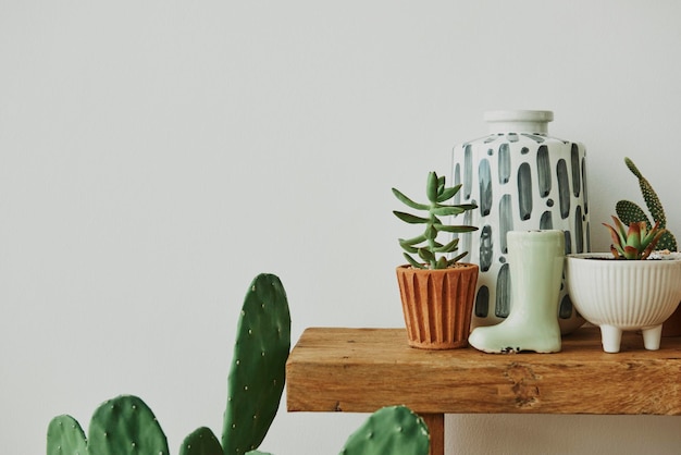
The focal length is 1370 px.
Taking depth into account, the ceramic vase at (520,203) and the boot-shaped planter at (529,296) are 0.11m apart.
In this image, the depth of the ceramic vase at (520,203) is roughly 1.48m.
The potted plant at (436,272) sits 1.43m from the camera.
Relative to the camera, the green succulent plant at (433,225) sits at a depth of 1.46m.
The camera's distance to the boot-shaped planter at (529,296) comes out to 1.43m.
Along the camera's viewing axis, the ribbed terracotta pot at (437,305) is 1.44m out.
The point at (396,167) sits 1.63m from the camera.
